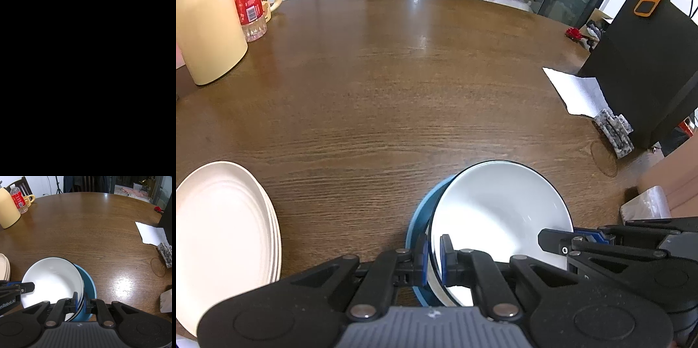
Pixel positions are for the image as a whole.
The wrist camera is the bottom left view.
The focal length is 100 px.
**For this image, is the tabletop seen at [86, 228] less than 70 cm away from the camera? (Y/N)**
Y

**For this image, is the blue bowl seen at [89, 285] less than 30 cm away from the camera? (Y/N)**
Y

**For this image, is the spot at pixel [87, 218] less than 30 cm away from the camera? (Y/N)**
N

**For this image, is the spot at pixel [97, 209] less than 19 cm away from the camera? (Y/N)**
N

**For this image, is the spot at pixel [40, 319] less than 10 cm away from the camera? (Y/N)**
Y

**For this image, is the spot at pixel [82, 211] less than 80 cm away from the camera? (Y/N)**
Y

**Which lies at a shorter distance from the camera: the spot at pixel [156, 229] or the spot at pixel [122, 298]?**
The spot at pixel [122, 298]

**So how far is the blue bowl seen at [89, 285] from the tabletop seen at [86, 228], in cm?**
25.0 cm

